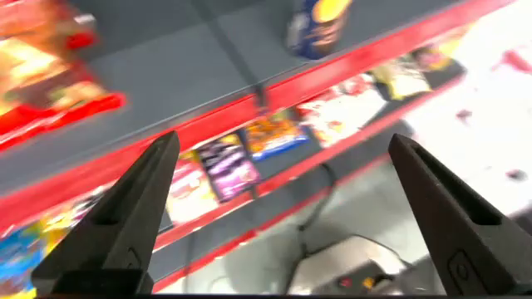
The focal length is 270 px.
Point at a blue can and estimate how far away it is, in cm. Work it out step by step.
Pixel: (320, 16)
Edges: (293, 17), (340, 33)
Span in pixels = √((340 - 293)² + (33 - 17)²) = 50 px
True span ≈ 6.2 cm
Depth = focal length × true span / span in pixels = 270 × 6.2 / 50 = 33.5 cm
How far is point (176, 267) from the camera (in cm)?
100.2
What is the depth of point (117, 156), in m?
0.31
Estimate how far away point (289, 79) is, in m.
0.37
